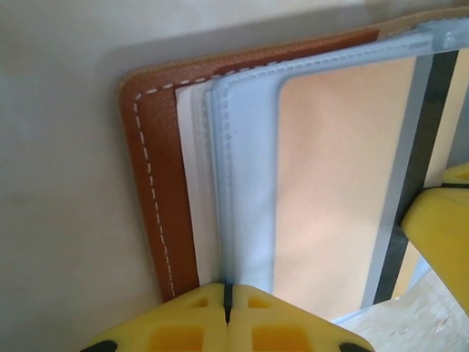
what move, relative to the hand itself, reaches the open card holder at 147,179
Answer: 0.6 in to the left, 1.6 in up, 0.4 in back.
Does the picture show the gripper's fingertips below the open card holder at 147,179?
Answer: Yes.
